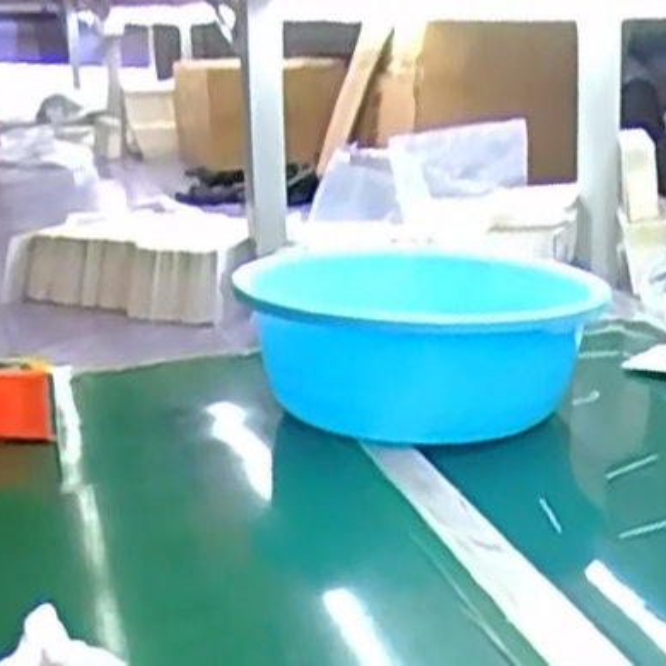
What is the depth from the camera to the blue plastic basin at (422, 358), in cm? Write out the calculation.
Edge pixels: (232, 287), (610, 287)
True size parallel to the image plane ≈ 37.2 cm
Size in the image = 610 - 232 = 378 px
Focal length ≈ 1220 px
Distance from the camera = focal length · true size / size in the image = 1220 · 37.2 / 378 = 120.1 cm
